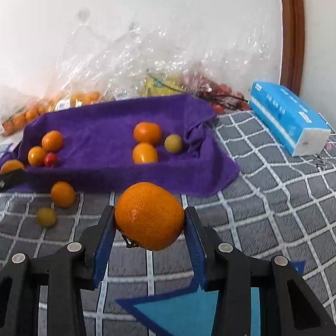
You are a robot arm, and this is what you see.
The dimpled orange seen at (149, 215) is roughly 4.0 cm across.
